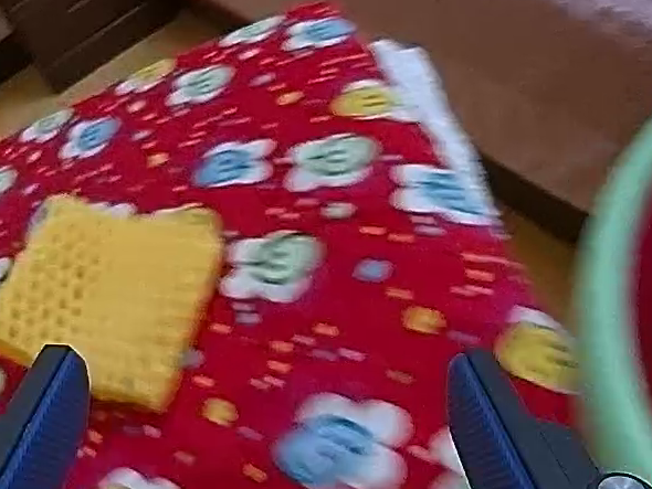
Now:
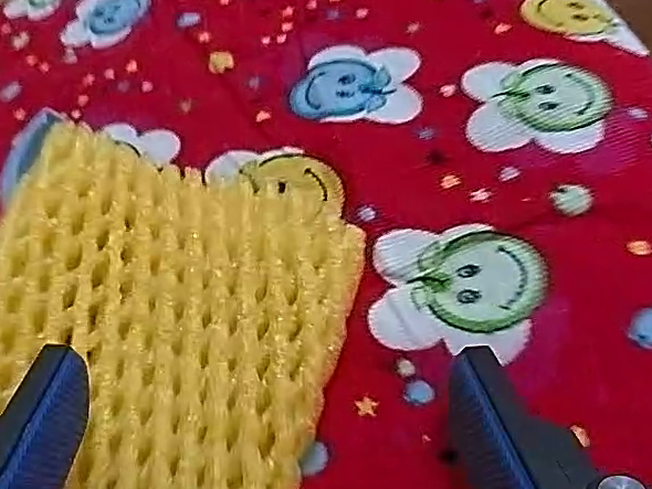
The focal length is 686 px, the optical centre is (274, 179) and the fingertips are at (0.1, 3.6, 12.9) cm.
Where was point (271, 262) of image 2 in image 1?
[168, 255]
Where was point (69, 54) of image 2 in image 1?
[66, 163]
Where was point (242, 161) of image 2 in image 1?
[165, 213]
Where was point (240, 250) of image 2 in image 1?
[152, 250]
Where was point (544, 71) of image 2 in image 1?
[338, 141]
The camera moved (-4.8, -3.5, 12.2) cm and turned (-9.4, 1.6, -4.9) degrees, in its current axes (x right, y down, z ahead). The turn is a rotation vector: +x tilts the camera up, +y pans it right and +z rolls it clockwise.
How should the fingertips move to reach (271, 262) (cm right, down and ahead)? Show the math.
Match in image 1: (168, 255)
Lens distortion: small
With the camera's turn undone = (168, 255) rotated by (9.4, -1.6, 4.9) degrees = (147, 132)
Shift in y = 132 - 262 = -130 px
Pixels from centre = 132 - 179 = -47 px
Depth = (focal length · move down - pixels from centre · move ahead) / shift = (686 · (-3.5) - (-47) · 12.2) / (-130) = (-2401 - (-573.4)) / (-130) = -1827.6 / (-130) = 14.1 cm
Right of the camera = (x - centre x) · depth / focal length = (271 - 274) · 14.1 / 686 = -0.1 cm
Down from the camera = (y - centre y) · depth / focal length = (262 - 179) · 14.1 / 686 = 1.7 cm
From the fingertips = (right, down, depth) - fingertips = (-0.1, 1.7, 14.1) - (0.1, 3.6, 12.9) = (-0.2, -1.9, 1.2) cm
Would the fingertips close on that exact spot? no
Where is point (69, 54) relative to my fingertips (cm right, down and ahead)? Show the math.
Match in image 1: (66, 163)
Lens distortion: too large to triangulate
Depth ≈ 25.0 cm
Right of the camera ≈ -7.8 cm
Down from the camera ≈ -4.8 cm
From the fingertips = (right, down, depth) - fingertips = (-7.8, -4.8, 25.0) - (0.1, 3.6, 12.9) = (-7.9, -8.4, 12.1) cm
Would the fingertips close on that exact spot? no
